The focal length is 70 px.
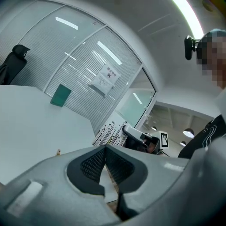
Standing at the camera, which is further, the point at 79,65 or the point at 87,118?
the point at 87,118

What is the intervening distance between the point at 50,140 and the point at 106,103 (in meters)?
1.01

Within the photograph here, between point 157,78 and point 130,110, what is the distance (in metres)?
1.30

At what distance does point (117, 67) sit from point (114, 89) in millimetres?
426

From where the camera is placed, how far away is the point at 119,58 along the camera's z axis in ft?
3.45

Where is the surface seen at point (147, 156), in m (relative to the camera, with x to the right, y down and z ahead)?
(0.042, 0.052, 0.069)

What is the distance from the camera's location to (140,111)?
1.90 metres

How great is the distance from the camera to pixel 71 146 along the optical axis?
0.34 metres

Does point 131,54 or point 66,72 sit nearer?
point 66,72

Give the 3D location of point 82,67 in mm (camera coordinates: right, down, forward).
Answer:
(-454, -701, 828)

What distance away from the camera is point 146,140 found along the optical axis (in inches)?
8.18

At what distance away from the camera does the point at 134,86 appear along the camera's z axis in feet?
7.07

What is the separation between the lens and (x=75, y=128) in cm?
55.7

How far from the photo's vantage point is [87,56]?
804 mm

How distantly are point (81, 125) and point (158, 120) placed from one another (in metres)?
6.38

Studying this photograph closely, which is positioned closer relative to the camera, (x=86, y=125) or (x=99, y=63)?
(x=86, y=125)

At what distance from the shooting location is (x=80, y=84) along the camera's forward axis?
89.1cm
